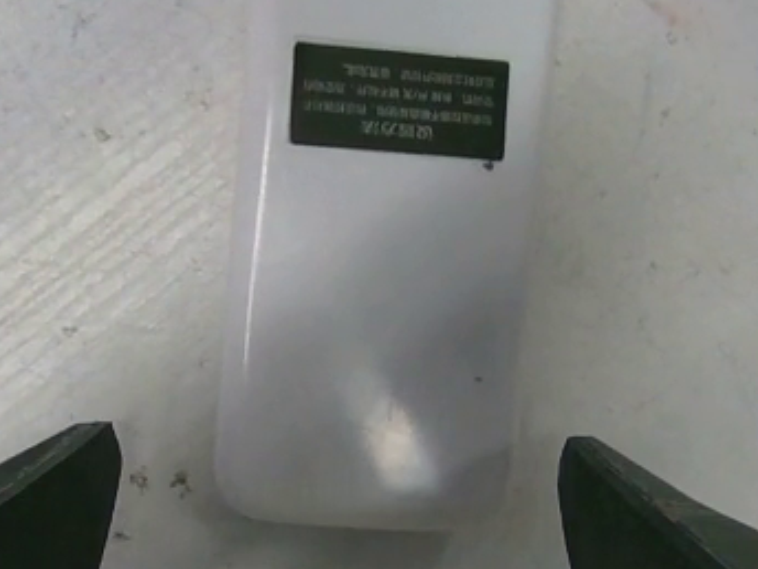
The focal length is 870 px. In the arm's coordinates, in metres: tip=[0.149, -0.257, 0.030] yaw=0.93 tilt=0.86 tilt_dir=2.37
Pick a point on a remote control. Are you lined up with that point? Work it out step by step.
Remote control: at (380, 320)
Where the gripper would land, going straight down: (334, 451)
Offset right in the picture ≈ 0.007 m
Offset up in the picture ≈ 0.022 m
Picture right, in the arm's axes = (cos(yaw), sin(yaw)) = (cos(0.93), sin(0.93)) = (0.598, 0.802)
Picture up, in the arm's axes = (-sin(yaw), cos(yaw)) = (-0.802, 0.598)
Move = offset right × picture right + offset up × picture up = 0.007 × (0.598, 0.802) + 0.022 × (-0.802, 0.598) = (-0.013, 0.019) m
Goal = tip + move = (0.149, -0.257) + (-0.013, 0.019) = (0.136, -0.238) m
Length of the move = √((-0.013)² + 0.019²) = 0.023 m
Lined up (within 0.02 m)? 0.023 ≥ 0.02, so no
